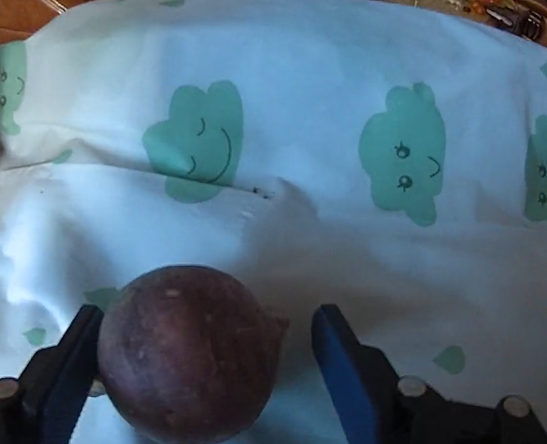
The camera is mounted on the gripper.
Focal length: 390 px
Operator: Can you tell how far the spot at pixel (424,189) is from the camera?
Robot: Approx. 17.1 cm.
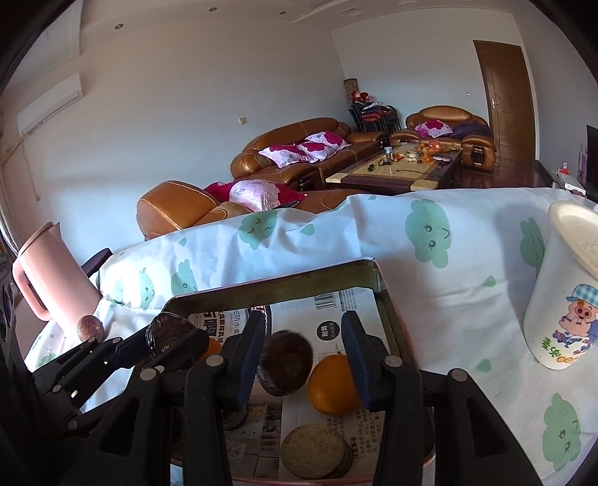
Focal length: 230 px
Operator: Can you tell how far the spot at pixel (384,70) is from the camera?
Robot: Approx. 286.8 cm.
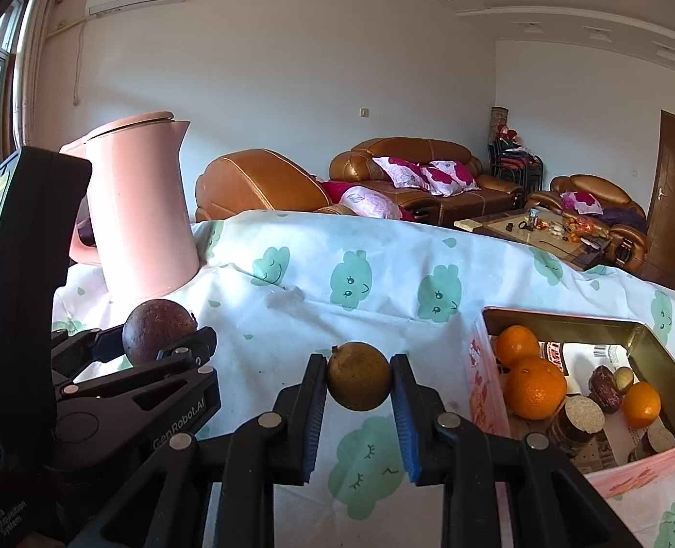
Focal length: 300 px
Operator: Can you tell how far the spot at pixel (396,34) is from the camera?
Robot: Approx. 235.7 cm.
